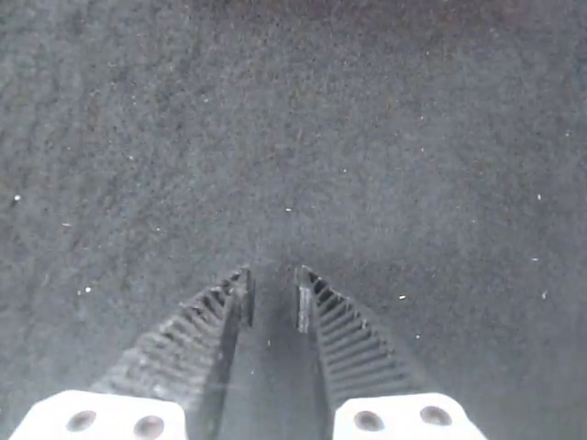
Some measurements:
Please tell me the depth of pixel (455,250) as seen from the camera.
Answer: 0.163 metres
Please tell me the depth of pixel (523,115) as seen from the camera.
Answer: 0.166 metres
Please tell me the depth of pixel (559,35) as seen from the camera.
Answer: 0.168 metres
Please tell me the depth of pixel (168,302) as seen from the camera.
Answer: 0.157 metres
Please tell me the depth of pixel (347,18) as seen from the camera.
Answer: 0.166 metres
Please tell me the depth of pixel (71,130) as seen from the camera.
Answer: 0.159 metres
